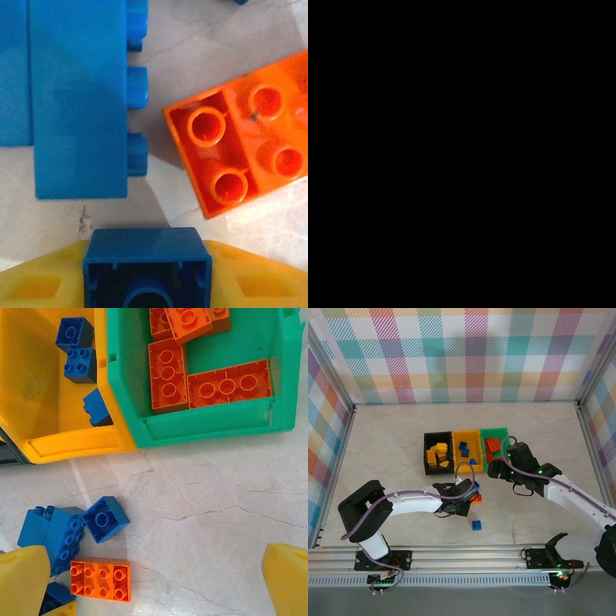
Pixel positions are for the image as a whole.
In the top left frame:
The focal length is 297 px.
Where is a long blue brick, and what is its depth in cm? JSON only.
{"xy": [80, 78], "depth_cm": 6.0}
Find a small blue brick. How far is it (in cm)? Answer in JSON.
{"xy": [147, 253], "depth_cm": 7.5}
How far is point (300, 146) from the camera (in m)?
0.076
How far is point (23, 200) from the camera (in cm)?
9.2
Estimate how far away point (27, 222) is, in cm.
9.3
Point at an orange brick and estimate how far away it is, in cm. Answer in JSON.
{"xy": [277, 140], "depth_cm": 7.6}
